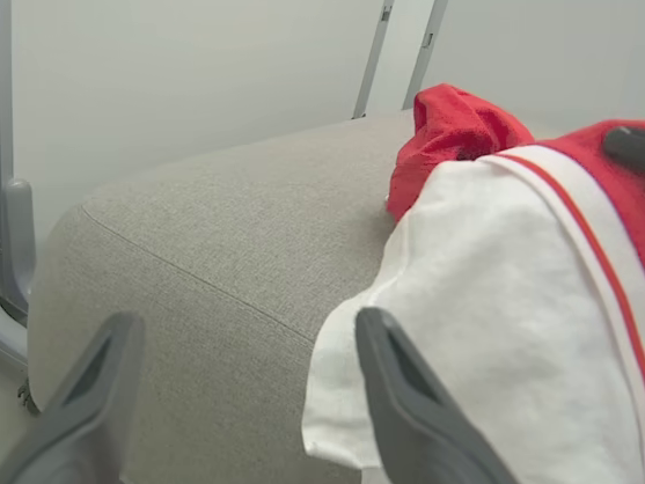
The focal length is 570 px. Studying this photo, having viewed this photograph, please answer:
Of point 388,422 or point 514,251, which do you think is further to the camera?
point 514,251

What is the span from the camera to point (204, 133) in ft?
3.44

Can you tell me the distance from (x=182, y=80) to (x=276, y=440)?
2.348ft

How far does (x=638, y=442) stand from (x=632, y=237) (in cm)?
6.4

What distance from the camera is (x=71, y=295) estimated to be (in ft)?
1.53

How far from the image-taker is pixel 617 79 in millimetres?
1259

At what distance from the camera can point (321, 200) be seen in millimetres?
519

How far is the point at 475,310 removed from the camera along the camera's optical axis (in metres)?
0.20

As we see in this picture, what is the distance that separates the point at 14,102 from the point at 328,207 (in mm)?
444

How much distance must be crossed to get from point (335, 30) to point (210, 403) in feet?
3.60

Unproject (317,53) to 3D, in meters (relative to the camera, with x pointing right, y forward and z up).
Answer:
(-0.012, 1.293, 0.417)

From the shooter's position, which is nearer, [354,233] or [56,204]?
[354,233]

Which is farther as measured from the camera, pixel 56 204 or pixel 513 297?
pixel 56 204

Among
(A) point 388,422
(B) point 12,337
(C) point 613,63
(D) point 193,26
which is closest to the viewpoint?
(A) point 388,422

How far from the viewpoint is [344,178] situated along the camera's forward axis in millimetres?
583

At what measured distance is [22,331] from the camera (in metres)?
0.71

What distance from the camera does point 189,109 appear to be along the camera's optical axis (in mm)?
977

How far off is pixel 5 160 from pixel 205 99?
401mm

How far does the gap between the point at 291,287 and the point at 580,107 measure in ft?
3.69

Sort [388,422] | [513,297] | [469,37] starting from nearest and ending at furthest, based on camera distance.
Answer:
[388,422], [513,297], [469,37]

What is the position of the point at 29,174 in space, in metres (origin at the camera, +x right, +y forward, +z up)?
(-0.396, 0.737, 0.093)

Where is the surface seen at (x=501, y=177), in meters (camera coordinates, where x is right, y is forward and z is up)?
(0.063, 0.209, 0.022)

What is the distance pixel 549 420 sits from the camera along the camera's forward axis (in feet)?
0.59
